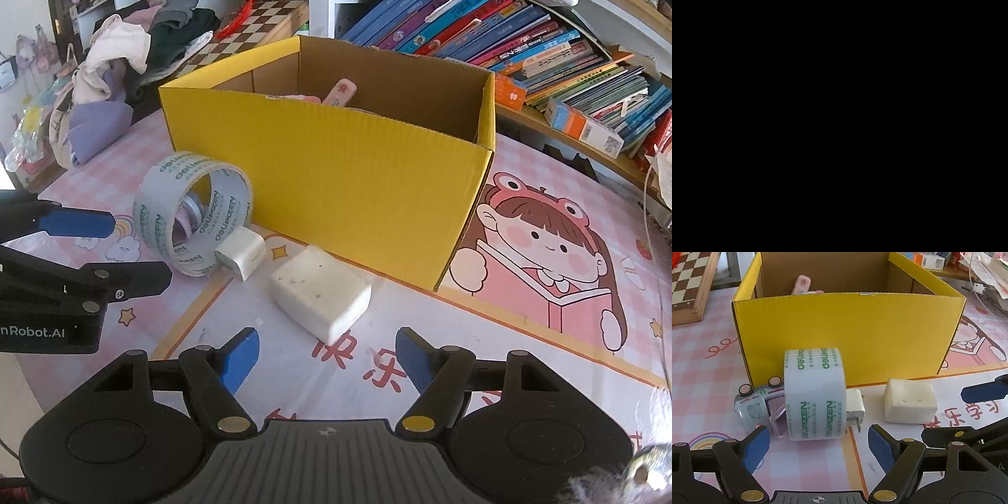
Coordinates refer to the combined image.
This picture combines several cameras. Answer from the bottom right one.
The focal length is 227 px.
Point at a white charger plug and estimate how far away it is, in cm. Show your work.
Pixel: (854, 405)
Edges: (855, 388), (856, 424)
Span in the image = √((856 − 855)² + (424 − 388)²) = 36 px
Real span ≈ 3.6 cm
Depth = focal length × real span / span in the image = 227 × 3.6 / 36 = 22.7 cm
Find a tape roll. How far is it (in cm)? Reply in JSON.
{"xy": [814, 393], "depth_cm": 16.3}
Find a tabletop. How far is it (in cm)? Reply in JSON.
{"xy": [677, 377], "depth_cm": 27.2}
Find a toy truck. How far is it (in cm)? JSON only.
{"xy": [755, 405], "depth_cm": 19.5}
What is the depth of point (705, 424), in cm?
22.2
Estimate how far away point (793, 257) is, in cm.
33.8
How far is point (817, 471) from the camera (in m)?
0.190
